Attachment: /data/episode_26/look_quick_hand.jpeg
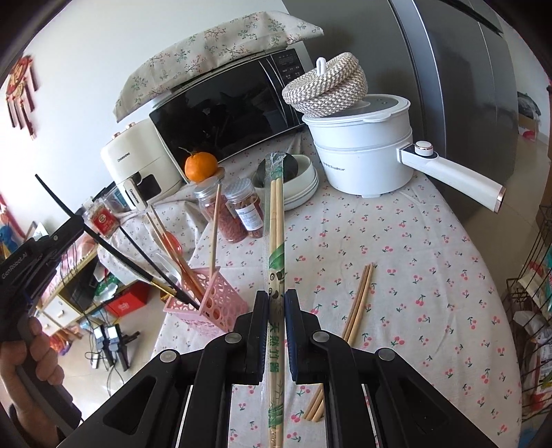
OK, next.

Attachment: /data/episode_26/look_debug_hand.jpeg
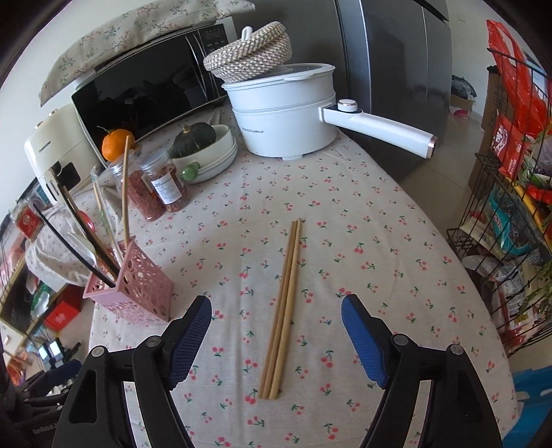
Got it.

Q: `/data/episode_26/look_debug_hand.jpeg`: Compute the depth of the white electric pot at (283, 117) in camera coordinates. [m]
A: 0.331
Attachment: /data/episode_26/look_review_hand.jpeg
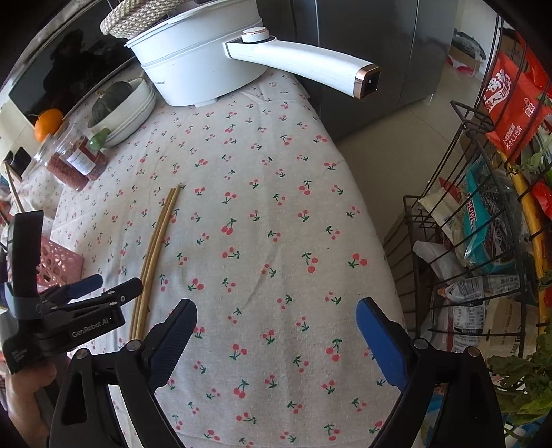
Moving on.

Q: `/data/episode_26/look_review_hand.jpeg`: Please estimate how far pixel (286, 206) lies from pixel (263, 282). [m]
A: 0.076
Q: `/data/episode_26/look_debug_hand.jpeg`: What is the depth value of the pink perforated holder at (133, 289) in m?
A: 0.193
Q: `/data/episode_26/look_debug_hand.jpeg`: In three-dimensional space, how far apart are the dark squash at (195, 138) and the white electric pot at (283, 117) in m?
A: 0.183
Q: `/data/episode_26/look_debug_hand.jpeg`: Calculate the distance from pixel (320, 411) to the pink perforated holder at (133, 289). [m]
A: 0.231
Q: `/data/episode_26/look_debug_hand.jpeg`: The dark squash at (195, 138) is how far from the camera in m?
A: 0.374
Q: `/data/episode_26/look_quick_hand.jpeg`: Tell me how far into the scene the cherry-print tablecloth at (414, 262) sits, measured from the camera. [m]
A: 0.274
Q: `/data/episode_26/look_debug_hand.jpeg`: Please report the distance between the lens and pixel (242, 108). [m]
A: 0.340
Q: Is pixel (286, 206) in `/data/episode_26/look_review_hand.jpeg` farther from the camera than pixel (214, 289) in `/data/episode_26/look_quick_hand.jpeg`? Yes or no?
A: No.
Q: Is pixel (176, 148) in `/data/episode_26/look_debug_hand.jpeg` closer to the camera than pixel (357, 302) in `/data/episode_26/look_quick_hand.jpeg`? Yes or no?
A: No.
